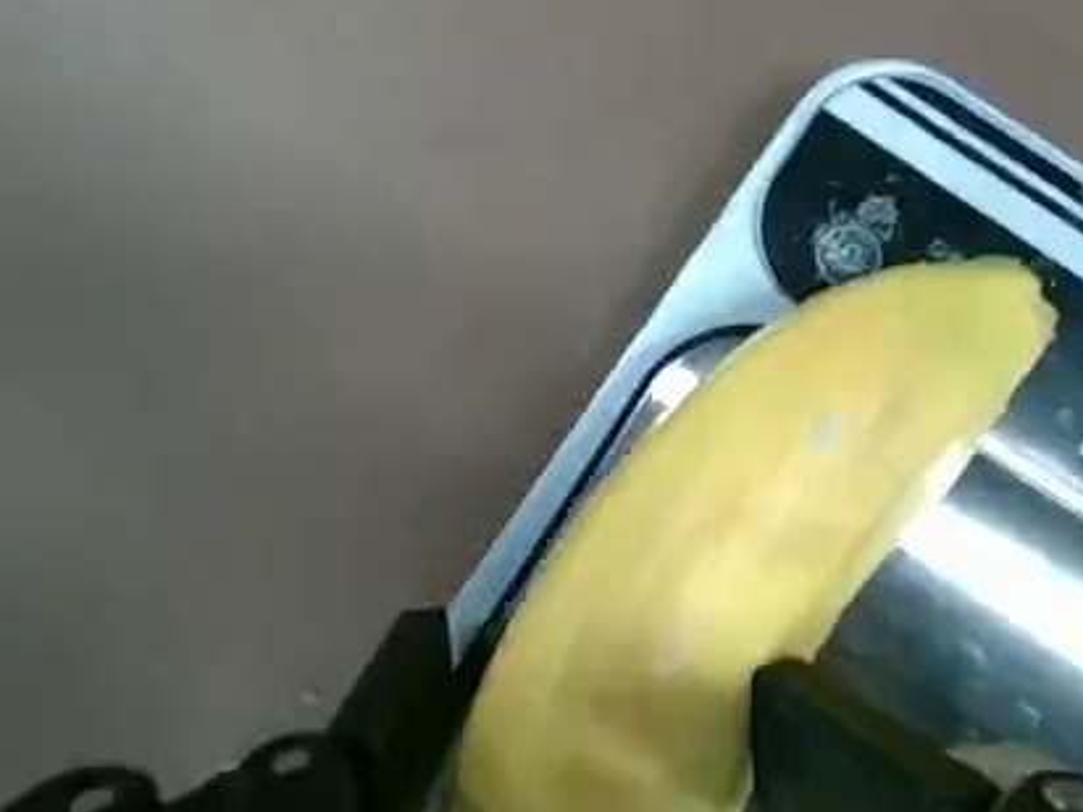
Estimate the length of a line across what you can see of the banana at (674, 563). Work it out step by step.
Physical size ≈ 3.6 cm
Edge pixels: (582, 511), (819, 646)
Size in pixels = √((819 − 582)² + (646 − 511)²) = 273 px
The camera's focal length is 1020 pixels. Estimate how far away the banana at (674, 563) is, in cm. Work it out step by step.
Depth = focal length × physical size ÷ size in pixels = 1020 × 3.6 ÷ 273 = 13.5 cm
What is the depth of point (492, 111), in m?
0.197
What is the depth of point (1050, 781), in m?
0.099
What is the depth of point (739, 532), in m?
0.130
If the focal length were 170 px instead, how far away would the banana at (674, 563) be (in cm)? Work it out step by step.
Depth = focal length × physical size ÷ size in pixels = 170 × 3.6 ÷ 273 = 2.2 cm
